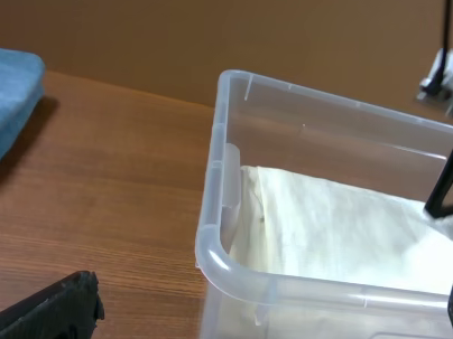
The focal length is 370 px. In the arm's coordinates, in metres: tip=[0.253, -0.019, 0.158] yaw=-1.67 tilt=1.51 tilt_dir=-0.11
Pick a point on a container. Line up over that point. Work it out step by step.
Container: at (287, 318)
Where the gripper would land: below the image
Gap right in the image ≈ 0.027 m
Gap up in the image ≈ 0.048 m
Image right, in the arm's axes = (cos(yaw), sin(yaw)) = (cos(-1.67), sin(-1.67)) = (-0.099, -0.995)
Image up, in the arm's axes = (-sin(yaw), cos(yaw)) = (0.995, -0.099)
Move = gap right × image right + gap up × image up = 0.027 × (-0.099, -0.995) + 0.048 × (0.995, -0.099) = (0.045, -0.032) m
Target = tip + move = (0.253, -0.019) + (0.045, -0.032) = (0.298, -0.051) m
Length of the move = √(0.045² + (-0.032)²) = 0.055 m
Lined up to begin with (within 0.02 m)? 0.055 ≥ 0.02, so no
